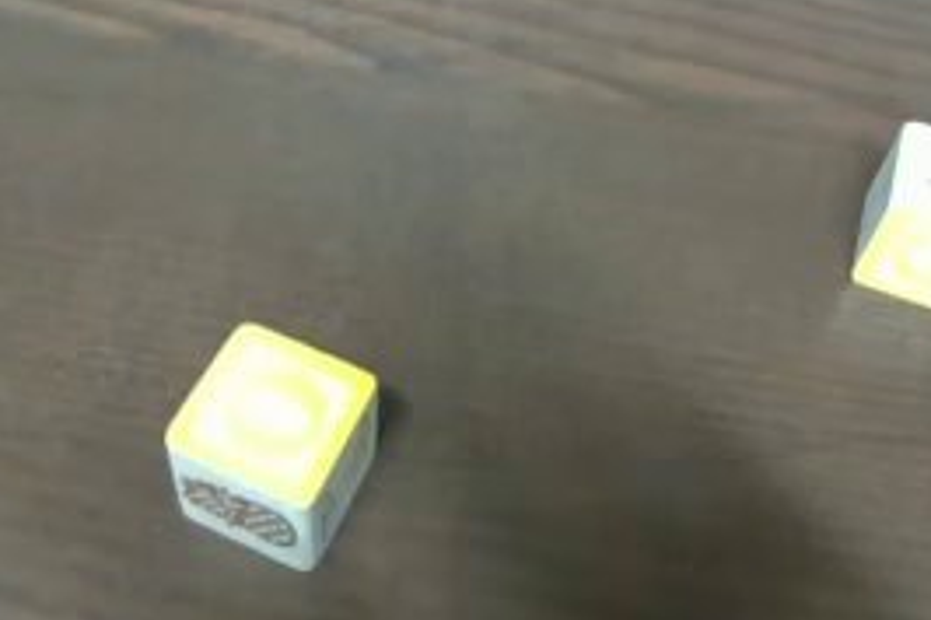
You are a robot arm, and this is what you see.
* **required jaw opening for the yellow block at 278,401:** 29 millimetres
* **the yellow block at 278,401 camera range:** 209 millimetres
